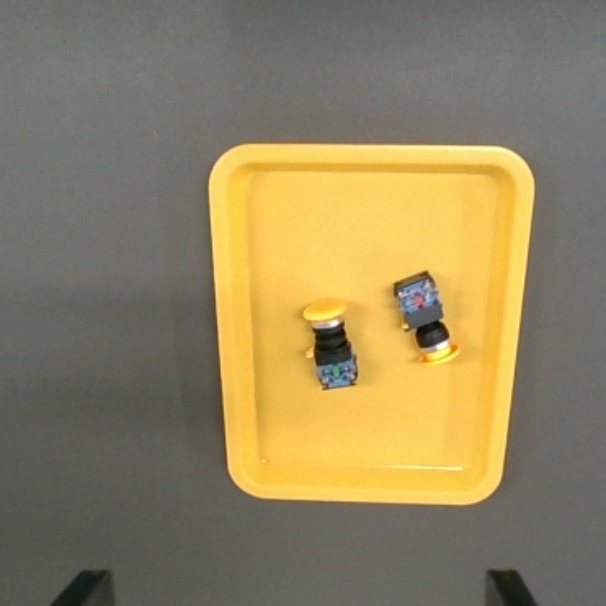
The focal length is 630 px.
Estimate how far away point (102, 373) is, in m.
0.622
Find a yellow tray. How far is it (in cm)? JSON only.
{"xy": [316, 221], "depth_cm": 55.3}
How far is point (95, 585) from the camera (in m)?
0.140
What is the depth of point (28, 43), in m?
0.517
